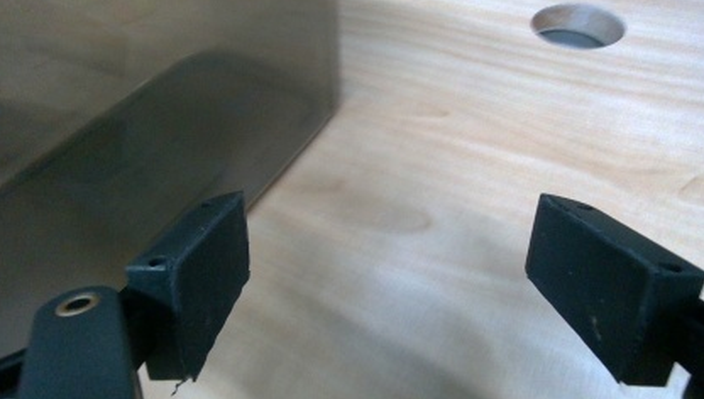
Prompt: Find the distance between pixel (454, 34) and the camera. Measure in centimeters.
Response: 22 centimeters

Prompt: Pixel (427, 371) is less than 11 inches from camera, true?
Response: Yep

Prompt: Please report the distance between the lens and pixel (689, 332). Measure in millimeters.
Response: 61 millimeters

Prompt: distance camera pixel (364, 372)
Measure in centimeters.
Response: 12 centimeters

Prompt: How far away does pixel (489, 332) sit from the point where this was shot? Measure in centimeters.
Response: 12 centimeters

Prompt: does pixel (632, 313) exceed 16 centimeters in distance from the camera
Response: Nope

